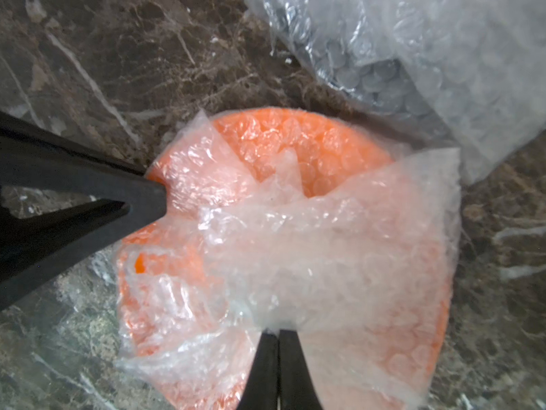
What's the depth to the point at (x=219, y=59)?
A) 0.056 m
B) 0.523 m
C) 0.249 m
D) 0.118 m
D)
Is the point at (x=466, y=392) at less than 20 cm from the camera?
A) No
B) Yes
B)
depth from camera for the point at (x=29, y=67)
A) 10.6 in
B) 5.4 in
B)
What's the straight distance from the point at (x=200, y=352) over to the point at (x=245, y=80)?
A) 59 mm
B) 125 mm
B)
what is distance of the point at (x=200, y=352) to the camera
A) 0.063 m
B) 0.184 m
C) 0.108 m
C)
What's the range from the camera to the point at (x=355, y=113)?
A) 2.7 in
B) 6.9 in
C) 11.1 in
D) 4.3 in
D)
